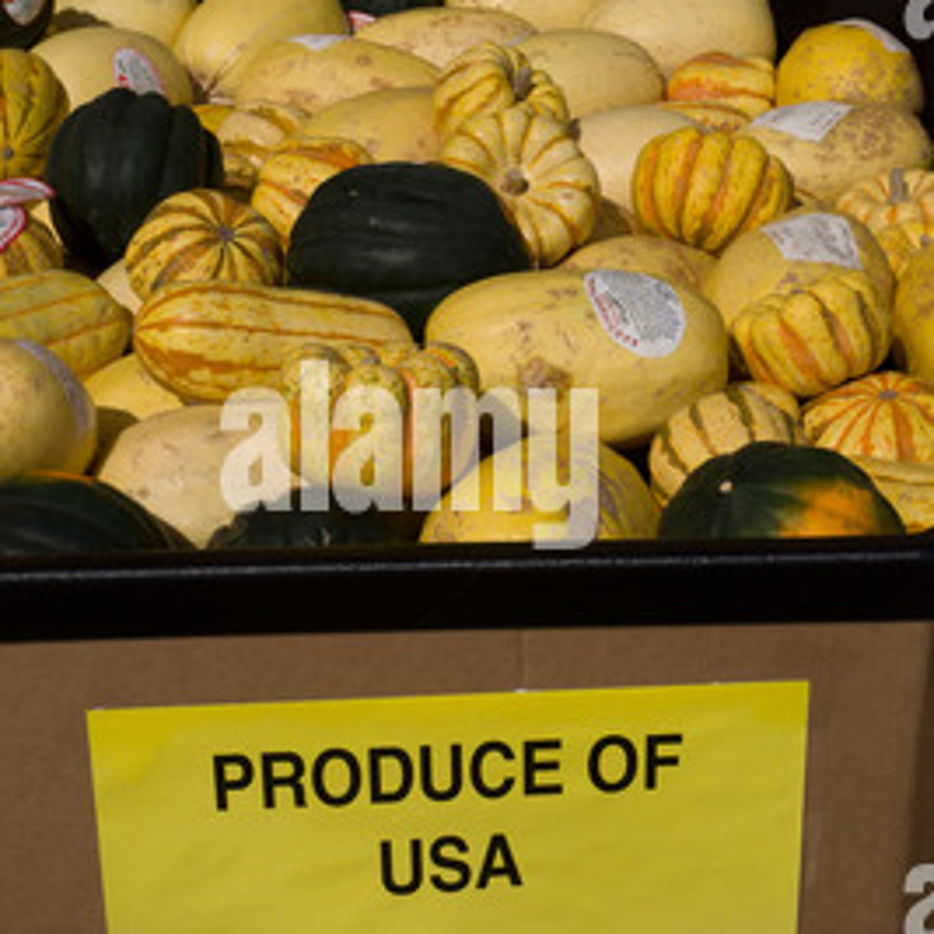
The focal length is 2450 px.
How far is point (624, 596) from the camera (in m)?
1.213
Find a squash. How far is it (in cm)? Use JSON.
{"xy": [589, 341], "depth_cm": 168.9}
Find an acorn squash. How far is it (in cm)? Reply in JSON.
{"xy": [778, 498], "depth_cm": 143.3}
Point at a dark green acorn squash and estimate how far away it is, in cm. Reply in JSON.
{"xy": [54, 522], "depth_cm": 143.1}
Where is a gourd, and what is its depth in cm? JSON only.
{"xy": [246, 334], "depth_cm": 169.7}
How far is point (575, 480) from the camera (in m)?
1.497
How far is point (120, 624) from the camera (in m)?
1.209
